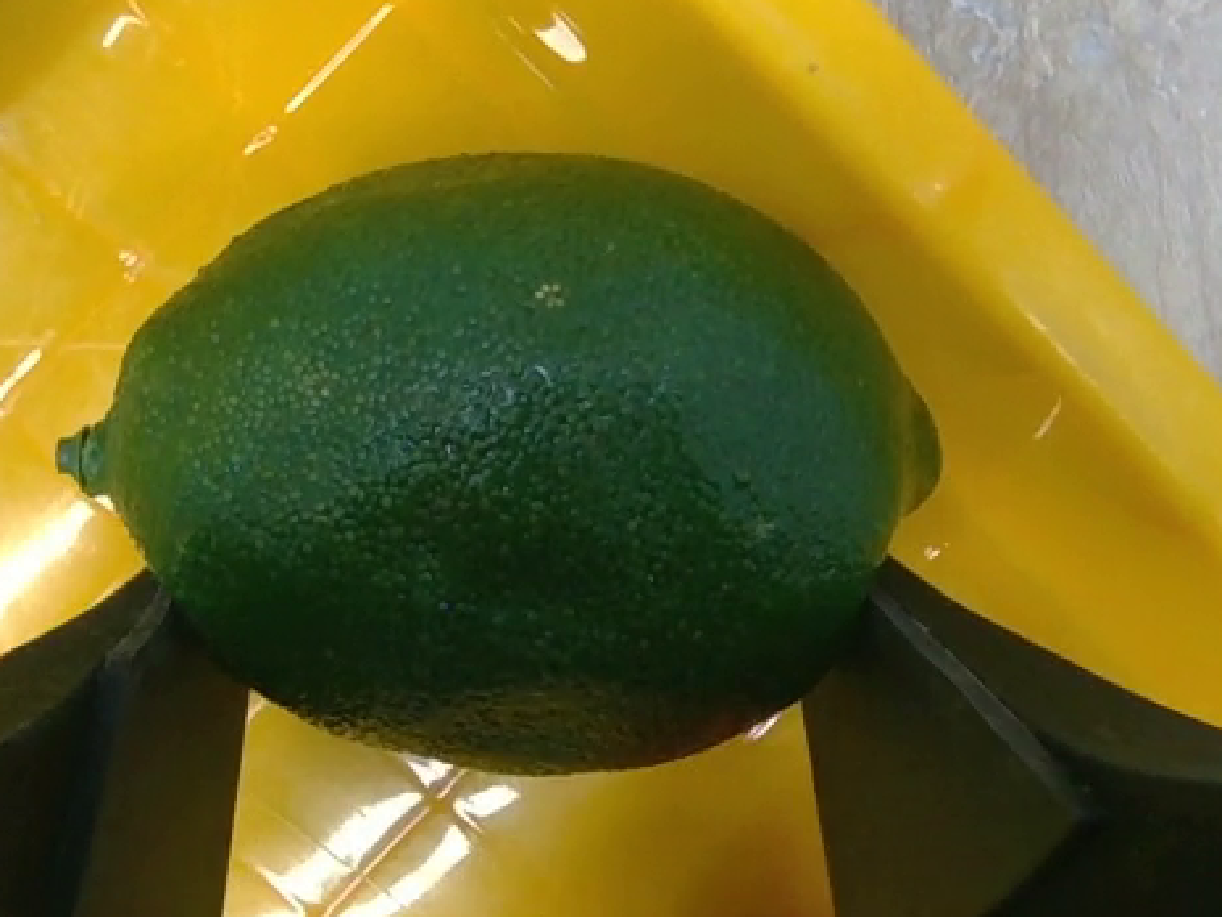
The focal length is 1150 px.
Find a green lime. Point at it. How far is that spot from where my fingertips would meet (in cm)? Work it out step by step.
Where the fingertips would meet: pixel (530, 548), depth ≈ 14.8 cm
Green lime: pixel (501, 449), depth ≈ 9.8 cm
Forward = object depth - fingertip depth = 9.8 - 14.8 = -5.0 cm
Right of the fingertips ≈ -0.2 cm
Down from the fingertips ≈ -1.7 cm
Total distance = √(forward² + right² + down²) = √((-5.0)² + (-0.2)² + (-1.7)²) = 5.3 cm
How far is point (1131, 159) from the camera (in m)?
0.168
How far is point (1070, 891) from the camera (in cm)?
6.6
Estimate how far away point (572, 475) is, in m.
0.098
